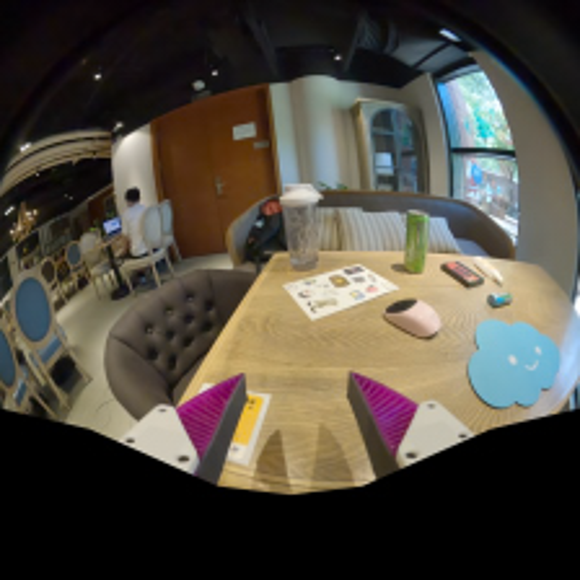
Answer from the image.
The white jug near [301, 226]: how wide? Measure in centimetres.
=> 7.6 cm
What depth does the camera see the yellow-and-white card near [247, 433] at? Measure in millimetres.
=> 216 mm
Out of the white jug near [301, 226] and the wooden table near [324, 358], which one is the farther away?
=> the white jug
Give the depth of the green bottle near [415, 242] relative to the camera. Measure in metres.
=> 0.471 m
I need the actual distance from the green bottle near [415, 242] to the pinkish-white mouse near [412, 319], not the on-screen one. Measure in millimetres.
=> 242 mm
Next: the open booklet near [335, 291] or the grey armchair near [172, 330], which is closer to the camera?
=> the open booklet
